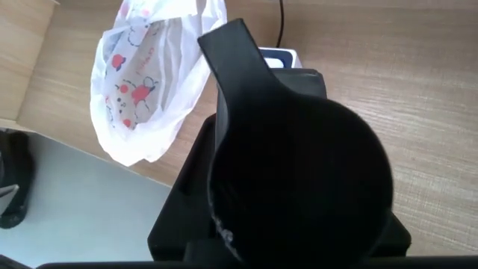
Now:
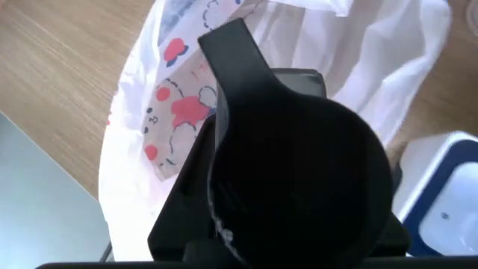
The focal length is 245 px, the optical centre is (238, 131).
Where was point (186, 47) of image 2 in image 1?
[124, 58]
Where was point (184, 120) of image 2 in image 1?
[139, 99]
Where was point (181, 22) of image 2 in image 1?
[117, 46]
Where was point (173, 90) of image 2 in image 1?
[129, 85]
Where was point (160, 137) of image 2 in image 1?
[129, 113]
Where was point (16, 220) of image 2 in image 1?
[81, 252]
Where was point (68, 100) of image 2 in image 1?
[79, 114]
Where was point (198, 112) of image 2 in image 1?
[145, 92]
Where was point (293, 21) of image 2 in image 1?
[175, 25]
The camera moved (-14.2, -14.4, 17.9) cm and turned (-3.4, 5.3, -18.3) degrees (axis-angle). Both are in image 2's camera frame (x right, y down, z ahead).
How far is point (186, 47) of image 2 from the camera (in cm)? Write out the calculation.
Match in image 1: (124, 58)
Lens distortion: small
Corrected for the turn = (124, 58) rotated by (3.4, -5.3, 18.3) degrees = (126, 0)
Parallax in x = 126 - 186 = -60 px
Pixels from centre = 126 - 238 = -112 px
Depth = (focal length * move right - pixels from centre * move ahead) / parallax = (245 * (-14.2) - (-112) * 17.9) / (-60) = (-3479 - (-2004.8)) / (-60) = -1474.2 / (-60) = 24.6 cm
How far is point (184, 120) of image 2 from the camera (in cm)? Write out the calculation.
Match in image 1: (139, 99)
Lens distortion: small
Corrected for the turn = (139, 99) rotated by (3.4, -5.3, 18.3) degrees = (129, 48)
Parallax in y = 48 - 120 = -72 px
Pixels from centre = 48 - 131 = -83 px
Depth = (focal length * move down - pixels from centre * move ahead) / parallax = (245 * (-14.4) - (-83) * 17.9) / (-72) = (-3528 - (-1485.7)) / (-72) = -2042.3 / (-72) = 28.4 cm
